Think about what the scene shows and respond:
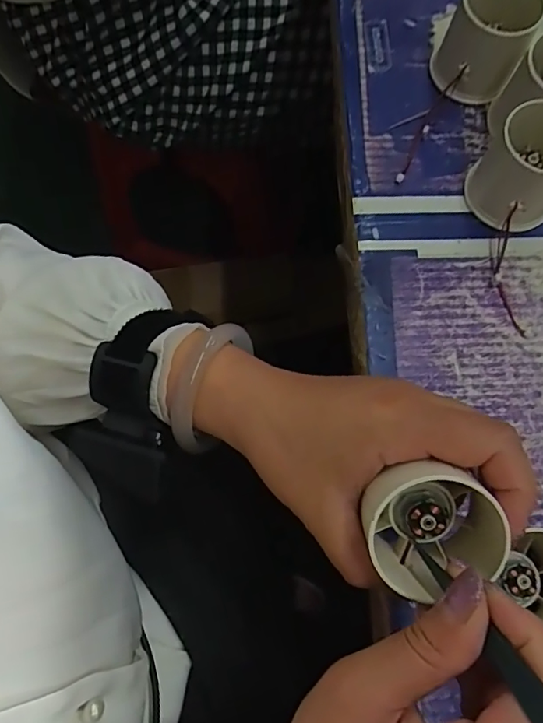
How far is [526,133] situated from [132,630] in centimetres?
34.5

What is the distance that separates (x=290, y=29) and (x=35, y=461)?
1.624ft

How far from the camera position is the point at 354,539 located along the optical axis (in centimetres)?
20.7

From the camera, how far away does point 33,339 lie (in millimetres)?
265

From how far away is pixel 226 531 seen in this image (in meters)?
0.300

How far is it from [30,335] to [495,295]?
27.3cm

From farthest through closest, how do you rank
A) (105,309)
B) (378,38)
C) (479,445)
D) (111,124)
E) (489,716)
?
(111,124) > (378,38) > (105,309) > (479,445) > (489,716)

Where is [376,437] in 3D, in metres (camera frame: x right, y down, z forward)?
(0.041, 0.030, 0.199)

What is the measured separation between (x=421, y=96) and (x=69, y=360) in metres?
0.295

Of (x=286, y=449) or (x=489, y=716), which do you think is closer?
(x=489, y=716)

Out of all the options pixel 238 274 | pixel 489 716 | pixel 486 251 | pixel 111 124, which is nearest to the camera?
pixel 489 716

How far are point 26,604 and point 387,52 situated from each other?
0.402 metres

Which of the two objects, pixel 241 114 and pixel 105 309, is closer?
pixel 105 309

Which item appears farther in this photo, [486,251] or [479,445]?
[486,251]

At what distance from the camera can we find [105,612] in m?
0.214

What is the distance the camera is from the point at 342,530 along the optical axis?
0.208 meters

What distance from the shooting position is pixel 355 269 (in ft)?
1.071

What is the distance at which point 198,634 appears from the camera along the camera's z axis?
0.926 ft

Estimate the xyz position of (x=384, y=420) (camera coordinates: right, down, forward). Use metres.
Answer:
(0.044, 0.024, 0.199)

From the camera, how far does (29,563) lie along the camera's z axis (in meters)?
0.187

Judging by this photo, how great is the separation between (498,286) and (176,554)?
25.8cm

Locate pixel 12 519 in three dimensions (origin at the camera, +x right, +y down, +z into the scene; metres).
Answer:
(-0.097, 0.059, 0.184)

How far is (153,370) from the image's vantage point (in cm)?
25.2
